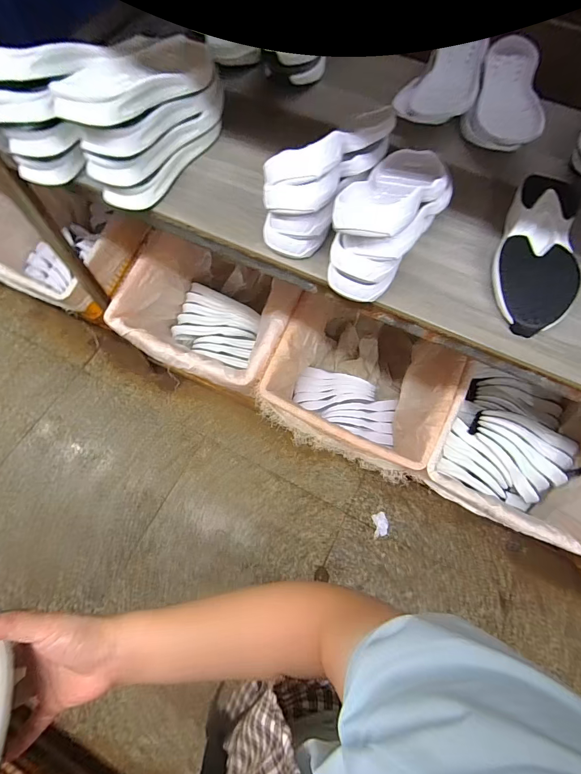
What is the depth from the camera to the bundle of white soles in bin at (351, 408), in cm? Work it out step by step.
Edge pixels: (297, 379), (392, 427)
Real span across the view ~ 35.7 cm
Apparent span = sqrt((392 - 297)**2 + (427 - 379)**2) = 106 px
Focal length ~ 360 px
Distance = focal length * real span / apparent span = 360 * 35.7 / 106 = 121.2 cm
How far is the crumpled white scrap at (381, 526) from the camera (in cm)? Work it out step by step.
Edge pixels: (379, 511), (383, 537)
Real span across the view ~ 9.5 cm
Apparent span = sqrt((383 - 379)**2 + (537 - 511)**2) = 26 px
Distance = focal length * real span / apparent span = 360 * 9.5 / 26 = 131.5 cm
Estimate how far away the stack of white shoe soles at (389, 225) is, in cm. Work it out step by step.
Edge pixels: (432, 151), (332, 291)
Real span across the view ~ 23.9 cm
Apparent span = sqrt((432 - 332)**2 + (291 - 151)**2) = 172 px
Distance = focal length * real span / apparent span = 360 * 23.9 / 172 = 50.0 cm
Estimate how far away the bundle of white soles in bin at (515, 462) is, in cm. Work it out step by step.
Edge pixels: (449, 431), (567, 482)
Real span across the view ~ 38.4 cm
Apparent span = sqrt((567 - 449)**2 + (482 - 431)**2) = 129 px
Distance = focal length * real span / apparent span = 360 * 38.4 / 129 = 107.2 cm
